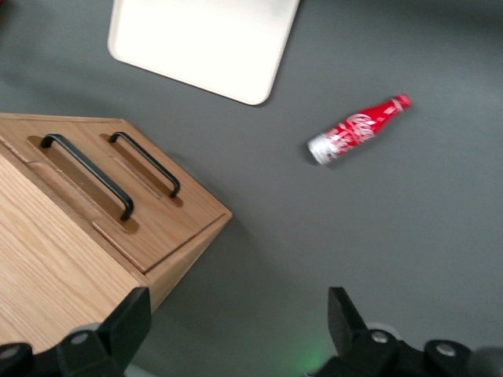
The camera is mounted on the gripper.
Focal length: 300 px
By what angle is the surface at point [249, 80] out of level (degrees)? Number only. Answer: 0
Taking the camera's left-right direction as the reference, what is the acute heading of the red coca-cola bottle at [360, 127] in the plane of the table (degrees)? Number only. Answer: 33
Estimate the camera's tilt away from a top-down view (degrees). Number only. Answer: 20
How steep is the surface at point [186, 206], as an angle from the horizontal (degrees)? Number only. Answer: 88
